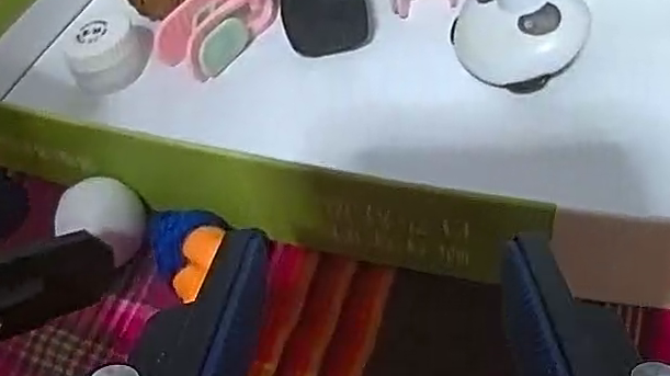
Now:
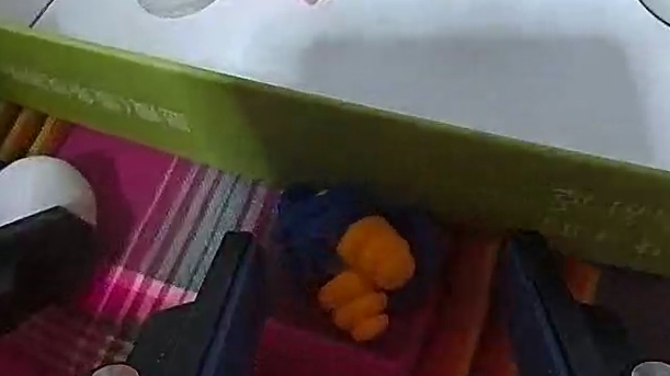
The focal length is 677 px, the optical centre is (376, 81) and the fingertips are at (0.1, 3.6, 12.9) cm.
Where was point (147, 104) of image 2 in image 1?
[82, 157]
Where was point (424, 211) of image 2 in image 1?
[266, 229]
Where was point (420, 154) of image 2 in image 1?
[267, 186]
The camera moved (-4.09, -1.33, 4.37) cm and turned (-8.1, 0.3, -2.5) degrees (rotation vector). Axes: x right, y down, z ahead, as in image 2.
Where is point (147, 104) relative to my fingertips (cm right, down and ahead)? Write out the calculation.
Same point in image 1: (82, 157)
Lens distortion: too large to triangulate
Depth ~ 13.0 cm
Right of the camera ~ -4.6 cm
Down from the camera ~ 0.5 cm
From the fingertips = (right, down, depth) - fingertips = (-4.6, 0.5, 13.0) - (0.1, 3.6, 12.9) = (-4.7, -3.1, 0.1) cm
Between the fingers? no
